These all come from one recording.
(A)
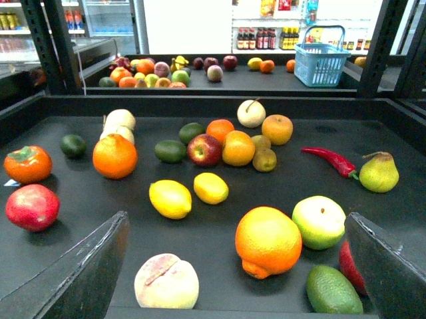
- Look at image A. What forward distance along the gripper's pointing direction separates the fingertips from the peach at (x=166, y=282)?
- 0.127 meters
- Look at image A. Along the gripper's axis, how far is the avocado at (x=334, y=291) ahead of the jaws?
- 0.124 meters
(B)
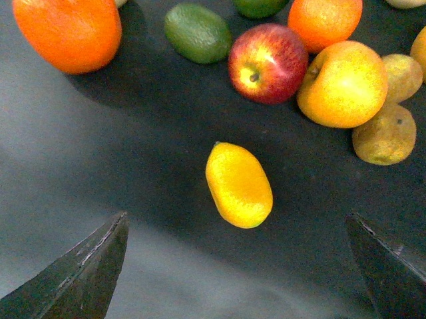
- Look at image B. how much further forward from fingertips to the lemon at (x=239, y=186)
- 0.100 meters
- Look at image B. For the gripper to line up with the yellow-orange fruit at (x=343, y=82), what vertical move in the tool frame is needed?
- 0.015 meters up
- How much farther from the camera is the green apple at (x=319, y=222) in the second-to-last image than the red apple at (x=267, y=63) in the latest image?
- 0.175 meters
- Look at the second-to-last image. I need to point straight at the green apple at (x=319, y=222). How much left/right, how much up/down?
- 0.159 meters to the right; 0.220 meters down
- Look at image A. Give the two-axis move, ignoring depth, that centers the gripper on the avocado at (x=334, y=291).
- 0.140 meters to the right; 0.227 meters down
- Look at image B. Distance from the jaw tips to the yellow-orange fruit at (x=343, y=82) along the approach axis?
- 0.158 meters
